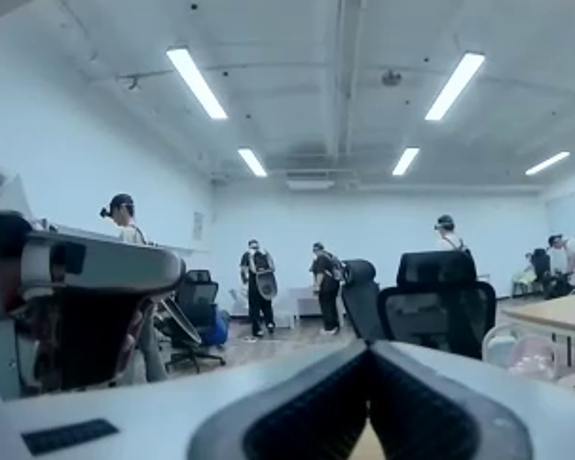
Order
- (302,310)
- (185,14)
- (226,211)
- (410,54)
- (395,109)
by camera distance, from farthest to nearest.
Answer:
(226,211)
(302,310)
(395,109)
(410,54)
(185,14)

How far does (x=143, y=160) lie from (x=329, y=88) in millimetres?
2900

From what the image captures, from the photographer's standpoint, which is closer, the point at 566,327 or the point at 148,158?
the point at 566,327

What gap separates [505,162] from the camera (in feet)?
15.845

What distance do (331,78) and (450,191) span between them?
3531 millimetres

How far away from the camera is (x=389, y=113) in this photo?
4.202 metres

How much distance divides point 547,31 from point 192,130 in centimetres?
548.0

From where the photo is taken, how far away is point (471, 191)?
5.007 meters

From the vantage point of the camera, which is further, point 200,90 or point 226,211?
point 226,211

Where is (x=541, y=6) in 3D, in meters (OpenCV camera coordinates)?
(2.604, -2.465, 1.685)

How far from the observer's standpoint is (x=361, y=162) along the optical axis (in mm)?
5497

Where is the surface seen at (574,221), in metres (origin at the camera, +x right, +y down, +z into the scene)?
(5.628, -0.013, 3.809)

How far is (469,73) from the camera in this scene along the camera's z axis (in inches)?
81.67

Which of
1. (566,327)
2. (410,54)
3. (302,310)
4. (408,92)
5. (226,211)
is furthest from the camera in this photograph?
(226,211)

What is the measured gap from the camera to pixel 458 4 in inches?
81.65

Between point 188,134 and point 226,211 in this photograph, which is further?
point 226,211

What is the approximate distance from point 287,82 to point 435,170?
142.51 inches

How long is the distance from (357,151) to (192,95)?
3.242 m

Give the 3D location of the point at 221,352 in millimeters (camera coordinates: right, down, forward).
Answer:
(-929, 1621, 3829)

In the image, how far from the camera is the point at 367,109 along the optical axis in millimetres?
4143

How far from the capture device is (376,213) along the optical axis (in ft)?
17.610

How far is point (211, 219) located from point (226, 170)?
1070 mm

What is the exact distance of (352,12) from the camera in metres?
2.261
